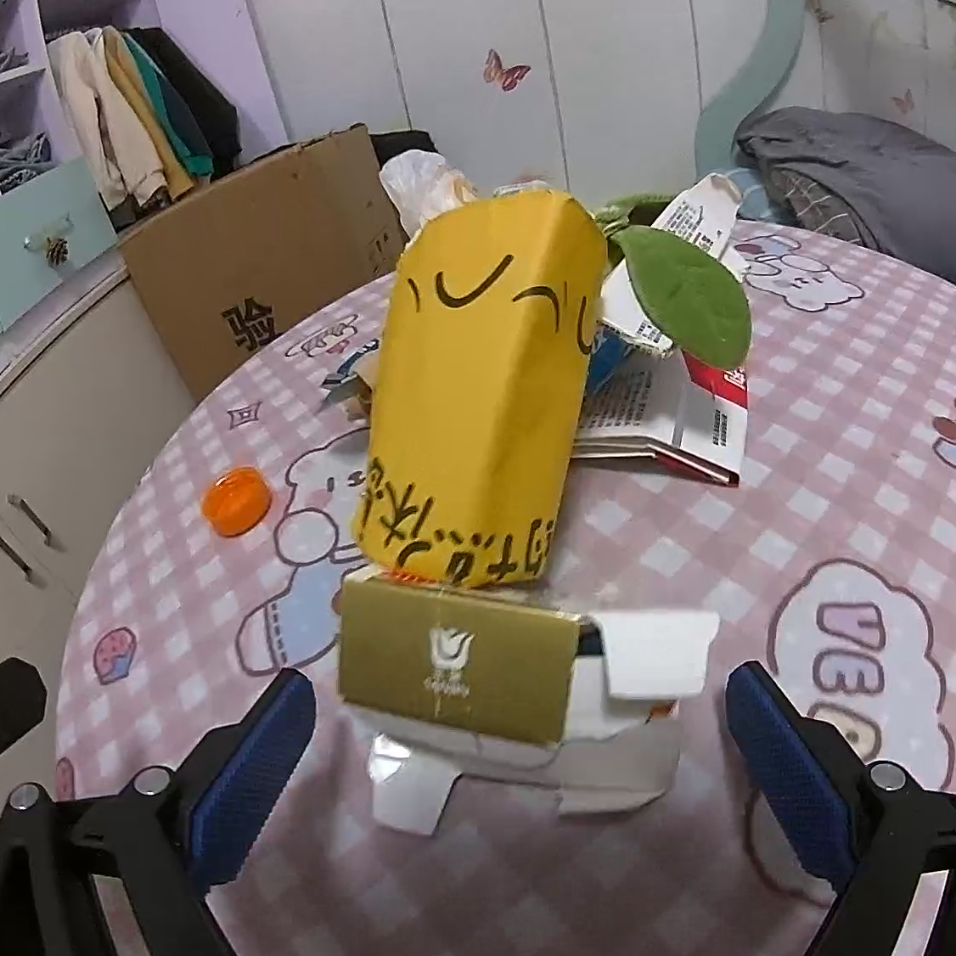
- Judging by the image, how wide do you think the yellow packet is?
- 4.8 cm
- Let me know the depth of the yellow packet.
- 10.1 cm
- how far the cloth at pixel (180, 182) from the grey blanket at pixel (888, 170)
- 143.8 cm
